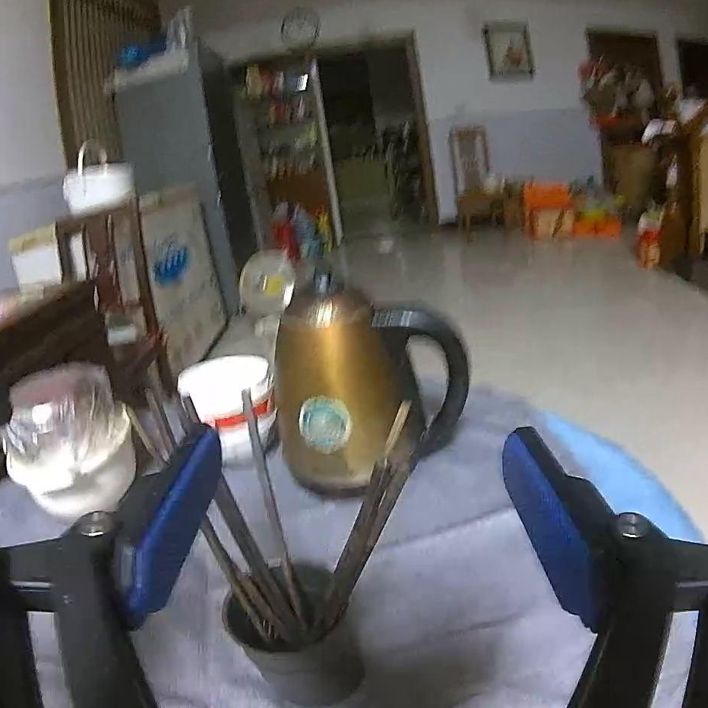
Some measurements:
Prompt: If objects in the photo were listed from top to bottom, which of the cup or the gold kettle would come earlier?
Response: The gold kettle.

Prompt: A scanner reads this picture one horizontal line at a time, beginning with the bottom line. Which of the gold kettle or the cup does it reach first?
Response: The cup.

